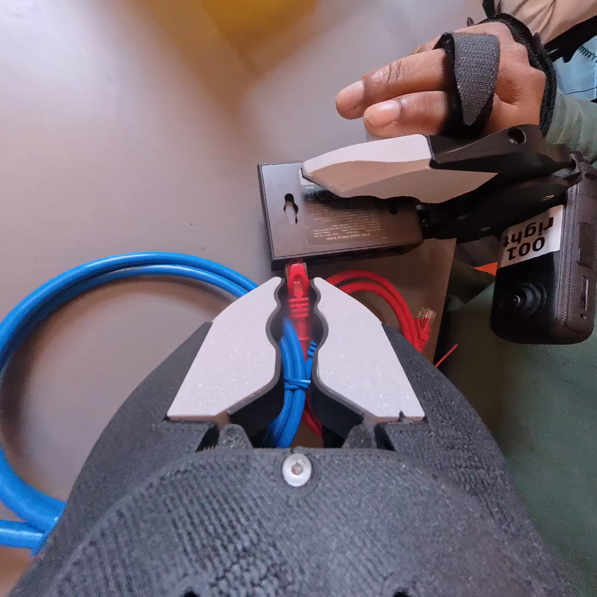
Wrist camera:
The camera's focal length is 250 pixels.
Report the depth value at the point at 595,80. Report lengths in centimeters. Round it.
The point at 595,80 sits about 303 cm away.
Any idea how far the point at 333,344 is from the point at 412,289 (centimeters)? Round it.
Best guess: 20 cm.
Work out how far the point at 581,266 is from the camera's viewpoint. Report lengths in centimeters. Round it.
The point at 581,266 sits about 14 cm away.
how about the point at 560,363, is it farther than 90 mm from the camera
Yes
